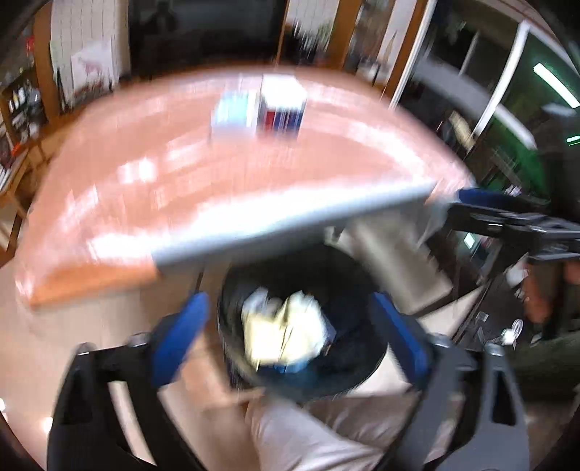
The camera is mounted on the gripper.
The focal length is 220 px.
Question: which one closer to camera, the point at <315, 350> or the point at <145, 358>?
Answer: Between the point at <315, 350> and the point at <145, 358>, the one that comes first in depth is the point at <145, 358>.

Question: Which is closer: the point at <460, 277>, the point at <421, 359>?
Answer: Checking the point at <460, 277> against the point at <421, 359>, the one with less depth is the point at <421, 359>.

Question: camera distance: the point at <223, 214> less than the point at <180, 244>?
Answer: nope

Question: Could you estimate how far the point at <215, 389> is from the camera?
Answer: The point at <215, 389> lies at roughly 36.7 cm from the camera.

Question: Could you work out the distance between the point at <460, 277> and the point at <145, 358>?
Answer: A straight line from the point at <460, 277> to the point at <145, 358> would be 83.8 cm long.

